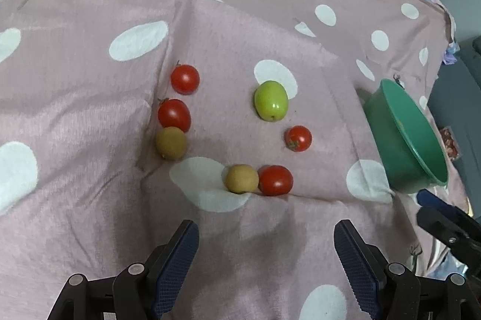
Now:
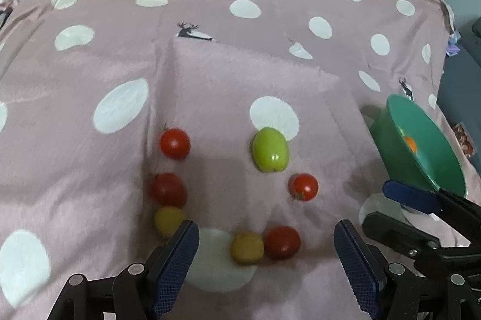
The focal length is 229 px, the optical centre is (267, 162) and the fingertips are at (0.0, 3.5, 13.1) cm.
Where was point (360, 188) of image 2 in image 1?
[349, 152]
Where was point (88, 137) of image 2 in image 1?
[101, 63]
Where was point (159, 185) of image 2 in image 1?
[166, 108]
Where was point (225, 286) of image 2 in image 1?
[218, 207]
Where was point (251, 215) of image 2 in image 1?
[247, 153]
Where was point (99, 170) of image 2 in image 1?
[110, 88]
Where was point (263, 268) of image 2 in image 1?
[256, 197]
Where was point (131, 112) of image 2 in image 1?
[147, 45]
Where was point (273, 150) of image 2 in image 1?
[275, 99]
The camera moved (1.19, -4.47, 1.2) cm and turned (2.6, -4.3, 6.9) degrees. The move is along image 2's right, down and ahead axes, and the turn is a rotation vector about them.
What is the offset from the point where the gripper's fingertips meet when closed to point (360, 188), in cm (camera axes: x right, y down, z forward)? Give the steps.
In image 1: (349, 152)
Lens distortion: too large to triangulate
Depth ~ 25.9 cm
Right of the camera ~ 11.1 cm
Down from the camera ~ 3.2 cm
Offset = (right, down, depth) - fingertips = (11.1, 3.2, 25.9) - (0.0, 3.5, 13.1) = (11.1, -0.3, 12.8) cm
If I closed now, would that point be between the fingertips? no
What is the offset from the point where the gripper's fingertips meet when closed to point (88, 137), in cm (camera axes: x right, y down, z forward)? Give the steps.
In image 1: (101, 63)
Lens distortion: too large to triangulate
Depth ~ 16.7 cm
Right of the camera ~ -16.9 cm
Down from the camera ~ -2.3 cm
Offset = (right, down, depth) - fingertips = (-16.9, -2.3, 16.7) - (0.0, 3.5, 13.1) = (-16.9, -5.8, 3.6) cm
If I closed now, would that point be between the fingertips? no
